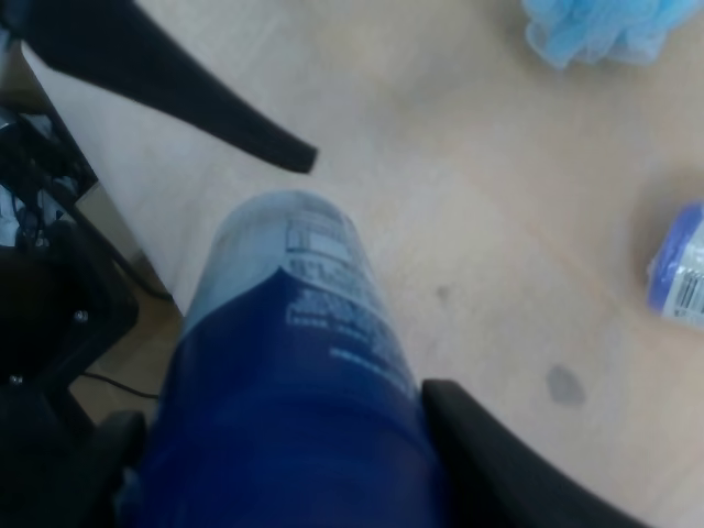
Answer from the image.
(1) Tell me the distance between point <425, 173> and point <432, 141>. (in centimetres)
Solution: 2.3 cm
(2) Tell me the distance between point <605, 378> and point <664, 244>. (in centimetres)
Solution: 8.8 cm
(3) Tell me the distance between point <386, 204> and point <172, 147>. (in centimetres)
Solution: 20.4 cm
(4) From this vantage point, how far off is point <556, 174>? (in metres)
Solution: 0.427 m
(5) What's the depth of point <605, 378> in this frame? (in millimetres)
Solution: 397 mm
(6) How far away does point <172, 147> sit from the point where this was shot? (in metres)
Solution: 0.563 m
